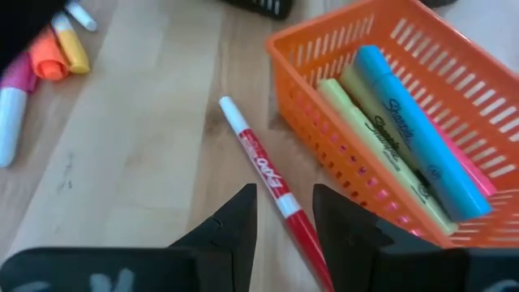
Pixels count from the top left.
Where does the red marker at (302, 229) sit, left or right, with respect to the gripper? Format: JSON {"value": "right"}
Tool tip moves 4cm along its heading. Still short of the red marker at (302, 229) afterwards? Format: JSON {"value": false}
sideways and vertical correction to aim the gripper at the orange bin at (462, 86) in cm? Format: JSON Count right and down as positive. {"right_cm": 11.7, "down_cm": -3.4}
Estimate the straight-line distance from the gripper tips to the yellow-capped marker at (73, 48). (Unit: cm) Format: JSON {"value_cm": 18.2}
Distance the end effector must still advance to draw level with the orange bin in cm? Format: JSON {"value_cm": 7.2}
how far up or down should you move the gripper, in its own frame, to line up on the red marker at (302, 229) in cm? Format: JSON Count down as positive. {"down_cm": 3.8}
